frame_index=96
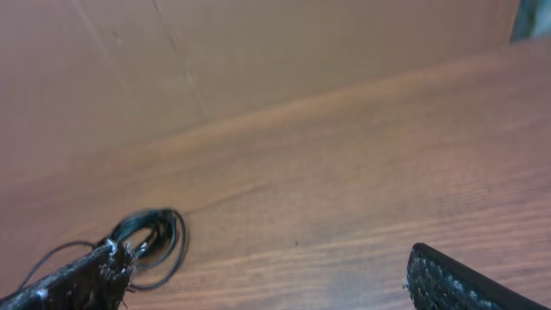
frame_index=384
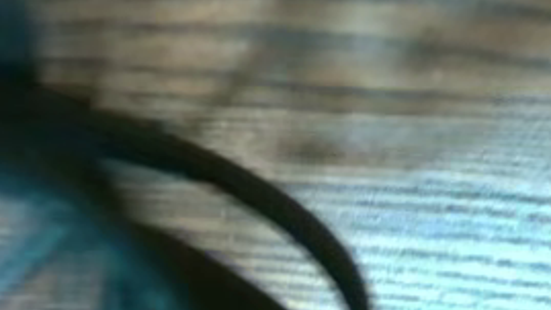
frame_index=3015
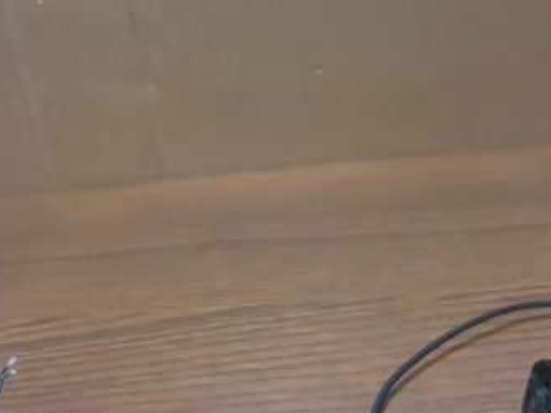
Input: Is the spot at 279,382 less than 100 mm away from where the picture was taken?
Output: no
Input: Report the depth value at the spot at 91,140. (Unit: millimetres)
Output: 637 mm
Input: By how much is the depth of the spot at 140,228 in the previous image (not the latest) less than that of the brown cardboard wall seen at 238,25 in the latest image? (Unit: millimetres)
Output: 398 mm
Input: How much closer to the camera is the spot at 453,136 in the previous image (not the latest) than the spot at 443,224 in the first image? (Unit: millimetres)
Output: 165 mm
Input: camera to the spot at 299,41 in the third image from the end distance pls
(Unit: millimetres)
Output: 559 mm
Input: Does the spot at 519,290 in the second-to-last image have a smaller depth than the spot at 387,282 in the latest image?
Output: yes
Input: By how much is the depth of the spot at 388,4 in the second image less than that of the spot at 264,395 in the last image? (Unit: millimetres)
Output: 205 mm
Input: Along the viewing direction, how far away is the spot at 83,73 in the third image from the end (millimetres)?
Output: 576 mm
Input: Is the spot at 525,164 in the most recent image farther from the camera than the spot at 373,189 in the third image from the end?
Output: yes
